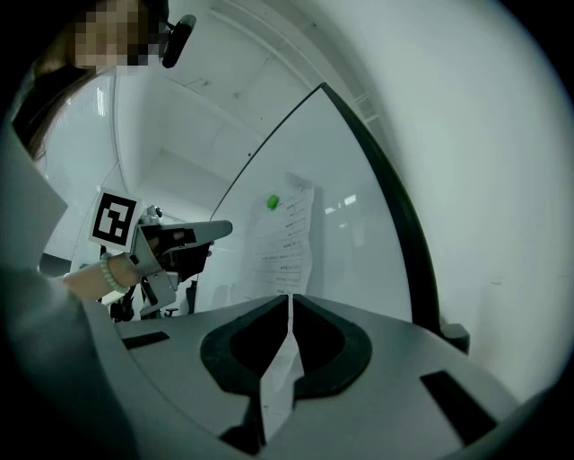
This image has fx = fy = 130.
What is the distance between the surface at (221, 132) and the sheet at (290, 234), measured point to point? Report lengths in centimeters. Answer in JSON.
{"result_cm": 291.2}
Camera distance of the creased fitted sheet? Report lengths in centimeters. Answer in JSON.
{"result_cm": null}
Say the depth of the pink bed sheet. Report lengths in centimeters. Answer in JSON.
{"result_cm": null}
